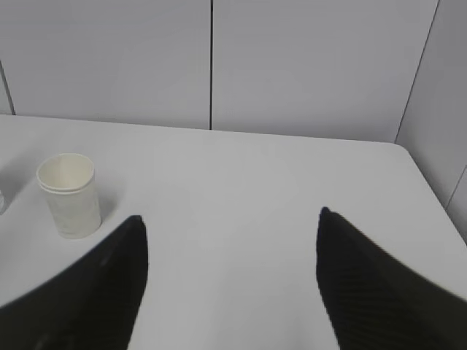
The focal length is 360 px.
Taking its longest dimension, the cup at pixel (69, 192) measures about 107 mm.
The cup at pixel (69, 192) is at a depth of 413 mm.
